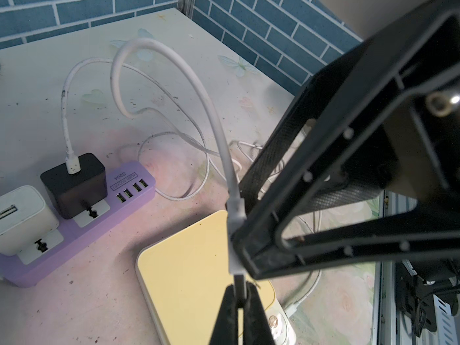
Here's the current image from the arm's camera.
How far are the tips of the gripper jaws from the purple power strip near (x=22, y=274)?
Answer: 22.4 centimeters, roughly.
distance left right from fingers to the white adapter near (x=11, y=222)?
Answer: Roughly 17.7 centimeters to the left for the white adapter near (x=11, y=222).
What is the forward (approach-axis) distance from the jaw tips to the white adapter near (x=11, y=222)?
Answer: 7.1 centimeters in the pointing direction.
What's the distance to the black adapter near (x=77, y=190) from the camera position?
Answer: Roughly 21.1 centimeters from the viewpoint.
